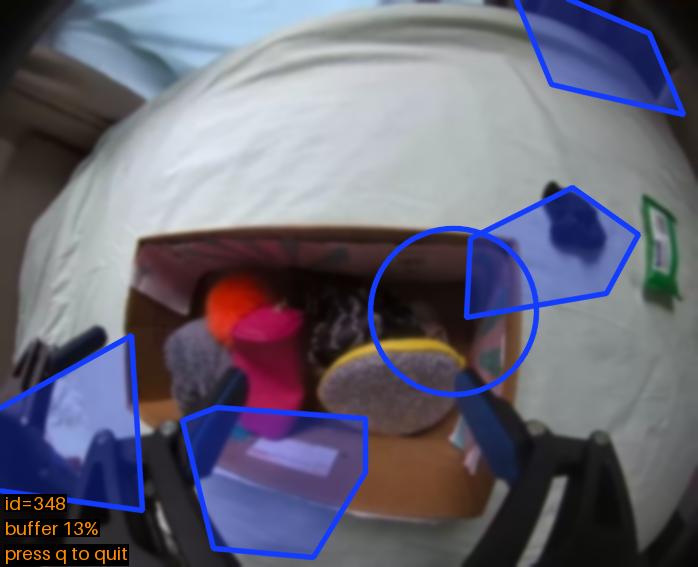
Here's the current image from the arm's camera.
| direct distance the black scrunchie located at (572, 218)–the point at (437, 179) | 5 in |
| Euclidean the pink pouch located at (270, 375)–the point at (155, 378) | 6 in |
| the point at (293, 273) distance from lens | 9 in |
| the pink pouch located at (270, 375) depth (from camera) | 7 in |
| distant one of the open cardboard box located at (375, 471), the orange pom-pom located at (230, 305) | the orange pom-pom |
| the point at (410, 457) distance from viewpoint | 7 in |
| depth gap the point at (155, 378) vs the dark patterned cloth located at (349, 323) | 2 in |
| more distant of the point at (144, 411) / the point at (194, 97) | the point at (194, 97) |
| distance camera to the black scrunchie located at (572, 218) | 7 in |
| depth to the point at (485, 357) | 6 in |
